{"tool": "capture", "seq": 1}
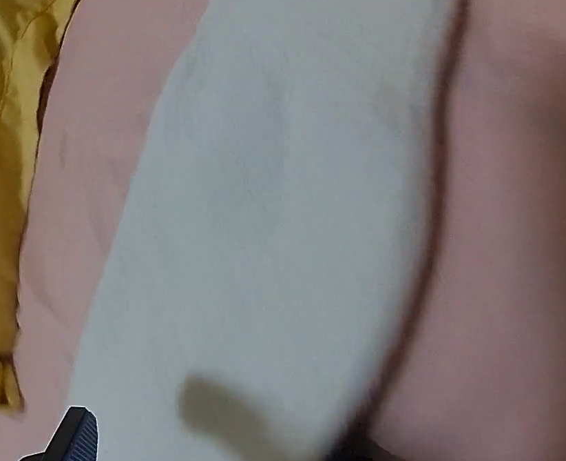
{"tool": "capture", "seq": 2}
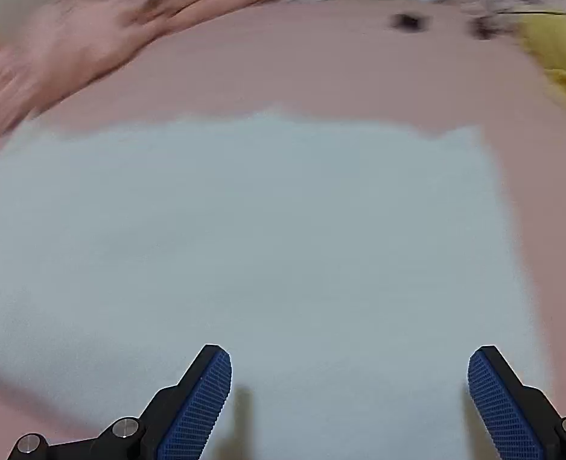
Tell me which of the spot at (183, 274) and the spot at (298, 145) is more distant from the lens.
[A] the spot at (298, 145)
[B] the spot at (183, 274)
[A]
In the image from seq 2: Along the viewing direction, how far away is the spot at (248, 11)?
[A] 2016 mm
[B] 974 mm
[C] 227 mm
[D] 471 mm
[B]
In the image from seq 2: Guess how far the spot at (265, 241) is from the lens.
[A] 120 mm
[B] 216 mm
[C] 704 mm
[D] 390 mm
[B]
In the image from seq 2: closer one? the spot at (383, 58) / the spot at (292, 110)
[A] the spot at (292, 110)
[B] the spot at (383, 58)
[A]
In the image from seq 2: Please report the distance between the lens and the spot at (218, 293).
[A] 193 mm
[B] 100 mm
[A]
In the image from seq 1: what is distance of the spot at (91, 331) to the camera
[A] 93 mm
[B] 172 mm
[B]
